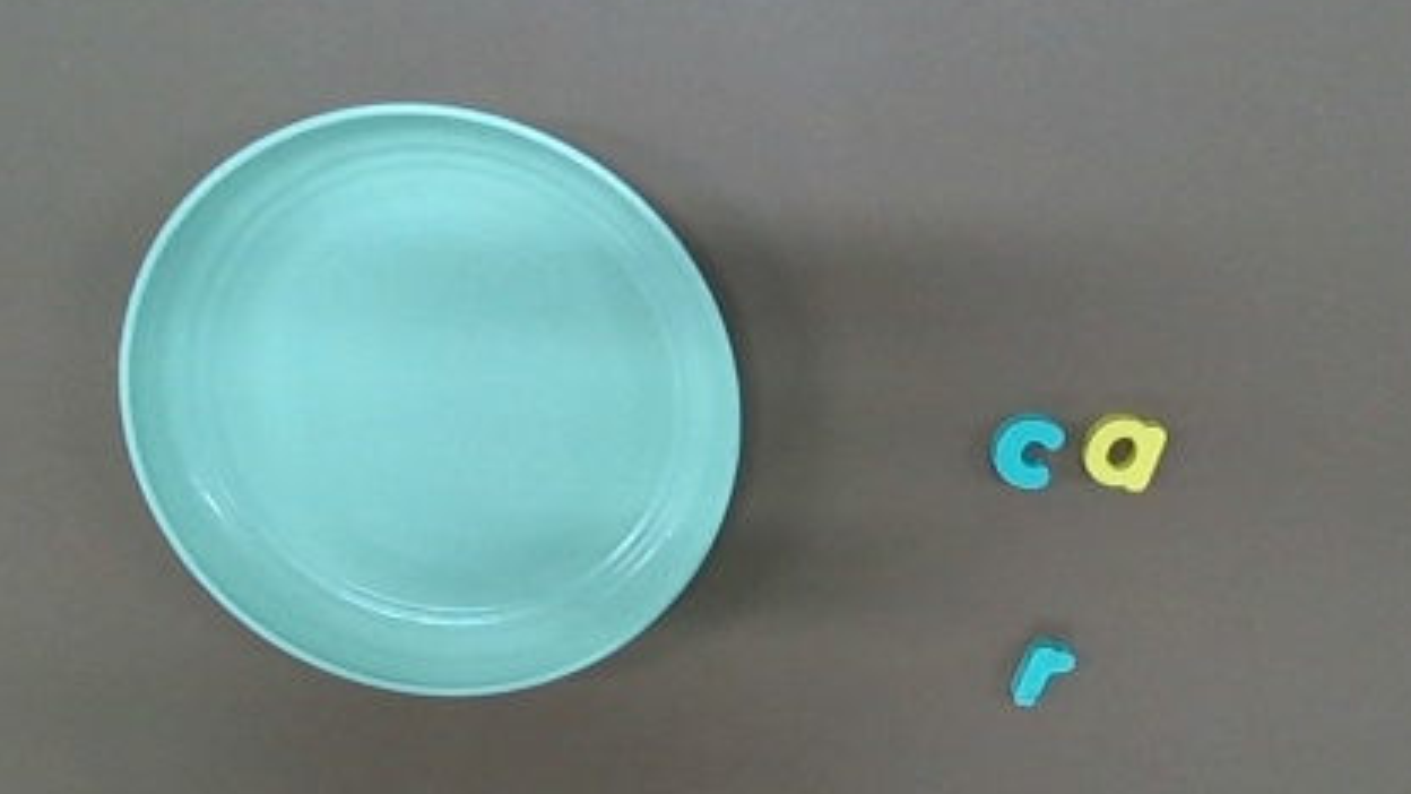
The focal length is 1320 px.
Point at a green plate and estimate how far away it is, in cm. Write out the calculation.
Location: (432, 368)
Edges: (123, 400), (737, 400)
Span in pixels = 737 - 123 = 614 px
Physical span ≈ 19.6 cm
Depth = focal length · physical span / span in pixels = 1320 · 19.6 / 614 = 42.1 cm
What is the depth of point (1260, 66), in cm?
40.5
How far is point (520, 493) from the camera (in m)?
0.450
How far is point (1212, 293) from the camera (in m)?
0.431
